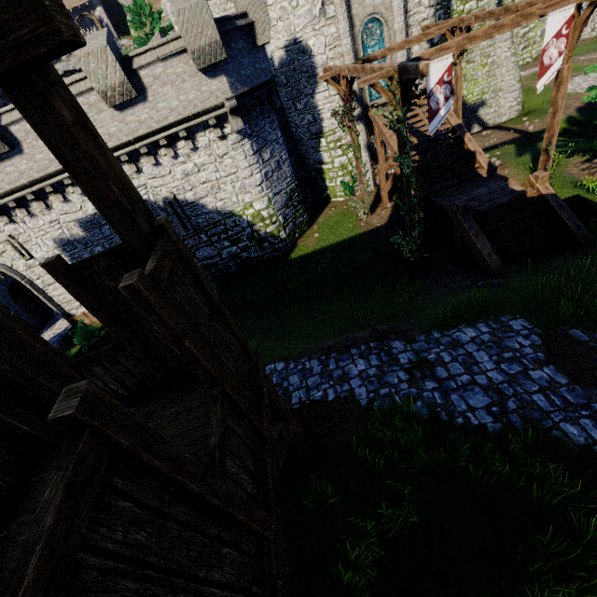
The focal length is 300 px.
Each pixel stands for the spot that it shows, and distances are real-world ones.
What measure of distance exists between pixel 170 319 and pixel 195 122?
14.5 m

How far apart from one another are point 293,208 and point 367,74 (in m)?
8.36

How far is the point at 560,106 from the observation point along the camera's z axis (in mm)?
10734

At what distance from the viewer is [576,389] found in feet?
18.3

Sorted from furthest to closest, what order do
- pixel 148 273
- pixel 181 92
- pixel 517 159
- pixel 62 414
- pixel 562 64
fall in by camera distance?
pixel 517 159 > pixel 181 92 > pixel 562 64 > pixel 148 273 > pixel 62 414

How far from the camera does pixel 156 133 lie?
44.7 feet

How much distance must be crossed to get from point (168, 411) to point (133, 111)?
14205 mm

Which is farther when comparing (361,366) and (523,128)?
(523,128)

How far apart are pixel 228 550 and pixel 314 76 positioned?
20.9 metres

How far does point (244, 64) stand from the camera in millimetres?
13461

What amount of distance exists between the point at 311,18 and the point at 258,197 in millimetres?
9442

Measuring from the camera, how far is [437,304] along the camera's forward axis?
9633 millimetres

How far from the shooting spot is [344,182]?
20.5 metres

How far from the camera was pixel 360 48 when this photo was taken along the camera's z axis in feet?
54.3

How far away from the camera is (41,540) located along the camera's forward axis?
0.95 meters

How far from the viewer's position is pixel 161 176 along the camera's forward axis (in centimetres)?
1509

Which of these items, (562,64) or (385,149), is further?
(385,149)

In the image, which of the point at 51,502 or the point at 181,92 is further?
the point at 181,92

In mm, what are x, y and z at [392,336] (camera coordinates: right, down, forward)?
(2456, 990, 7820)

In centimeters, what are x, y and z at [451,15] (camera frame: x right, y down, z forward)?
(974, -1808, 1906)

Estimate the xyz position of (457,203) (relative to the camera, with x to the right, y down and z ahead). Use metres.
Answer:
(5.94, -3.54, 11.15)

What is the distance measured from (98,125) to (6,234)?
8.06 meters

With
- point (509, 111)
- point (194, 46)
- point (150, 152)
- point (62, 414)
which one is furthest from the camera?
point (509, 111)
